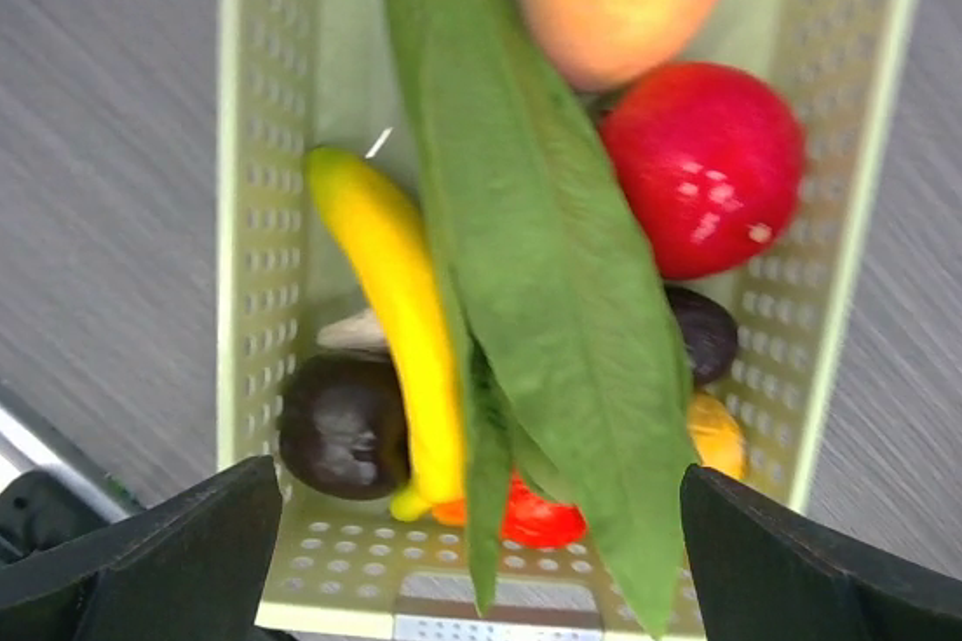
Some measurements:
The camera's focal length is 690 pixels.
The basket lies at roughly 269 mm from the camera.
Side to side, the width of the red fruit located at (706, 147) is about 61 mm.
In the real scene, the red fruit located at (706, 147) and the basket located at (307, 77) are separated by 157 mm, point to point.
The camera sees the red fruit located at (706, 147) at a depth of 222 mm.
